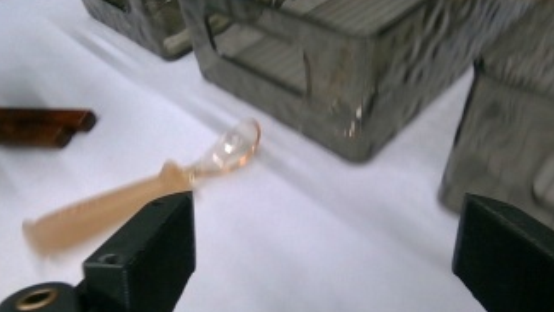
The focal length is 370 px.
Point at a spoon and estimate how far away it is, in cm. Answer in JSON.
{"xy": [75, 222], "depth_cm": 18.3}
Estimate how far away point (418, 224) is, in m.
0.18
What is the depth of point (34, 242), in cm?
17.6
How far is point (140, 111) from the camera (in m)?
0.26
